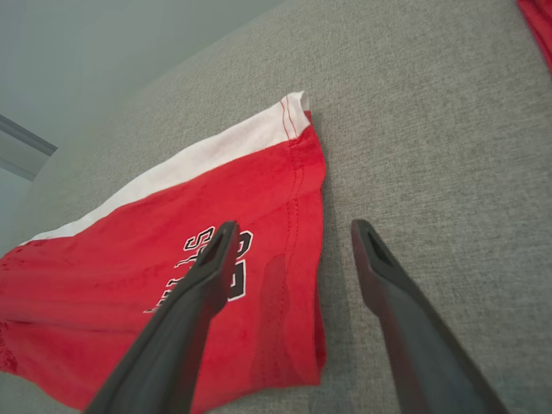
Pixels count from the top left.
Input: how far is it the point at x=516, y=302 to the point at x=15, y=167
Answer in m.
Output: 1.085 m
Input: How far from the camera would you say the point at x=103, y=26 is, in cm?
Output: 57.1 cm
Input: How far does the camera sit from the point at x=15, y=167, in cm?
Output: 79.3 cm
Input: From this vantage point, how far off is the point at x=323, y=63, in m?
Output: 0.185 m
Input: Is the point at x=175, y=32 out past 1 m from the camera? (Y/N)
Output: N
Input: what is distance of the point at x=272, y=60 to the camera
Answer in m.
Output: 0.220 m
